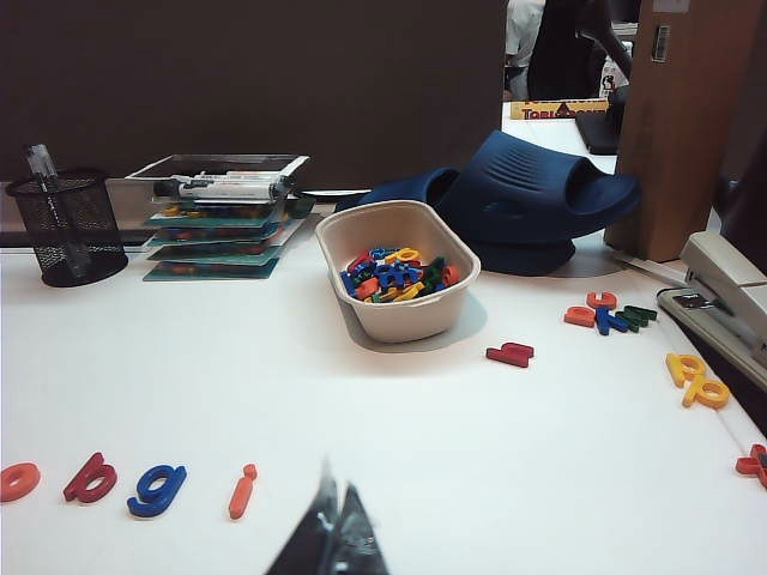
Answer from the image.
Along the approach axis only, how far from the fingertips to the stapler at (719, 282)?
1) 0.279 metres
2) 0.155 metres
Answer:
1
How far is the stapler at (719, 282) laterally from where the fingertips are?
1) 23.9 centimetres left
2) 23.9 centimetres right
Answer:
2
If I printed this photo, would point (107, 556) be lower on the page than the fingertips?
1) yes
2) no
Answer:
1
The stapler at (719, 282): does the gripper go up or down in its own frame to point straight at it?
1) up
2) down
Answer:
2
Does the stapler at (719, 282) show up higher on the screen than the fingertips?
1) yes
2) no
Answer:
1
